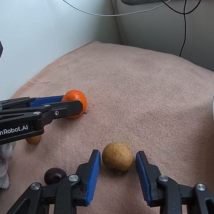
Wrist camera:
In this image, the depth of the brown fruit at (117, 159) is roughly one hundred nine millimetres.
The brown fruit at (117, 159) has a width of thirty millimetres.
